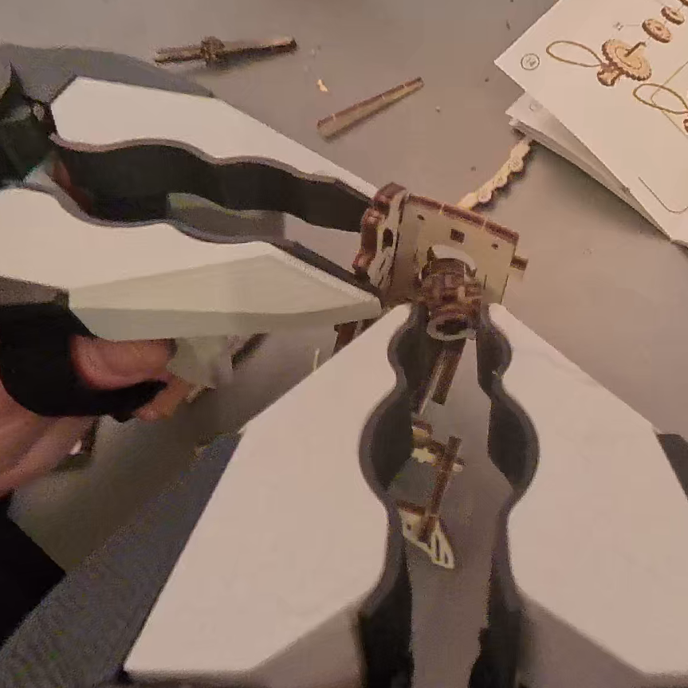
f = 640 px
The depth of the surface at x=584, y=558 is 7 cm.
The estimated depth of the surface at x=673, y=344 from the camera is 19 cm.
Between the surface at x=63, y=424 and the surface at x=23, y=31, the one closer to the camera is the surface at x=63, y=424.
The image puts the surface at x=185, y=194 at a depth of 19 cm.
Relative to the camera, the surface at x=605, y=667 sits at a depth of 6 cm.
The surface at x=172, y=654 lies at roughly 7 cm from the camera.
